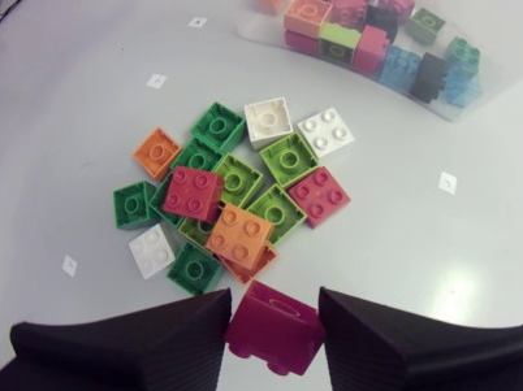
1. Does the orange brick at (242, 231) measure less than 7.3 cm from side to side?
yes
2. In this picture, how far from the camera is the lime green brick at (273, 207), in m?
About 0.198 m.
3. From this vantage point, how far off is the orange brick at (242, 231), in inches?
That's 7.0 in.
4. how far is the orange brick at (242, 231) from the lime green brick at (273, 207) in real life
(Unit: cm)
Around 3.2 cm, point to point.
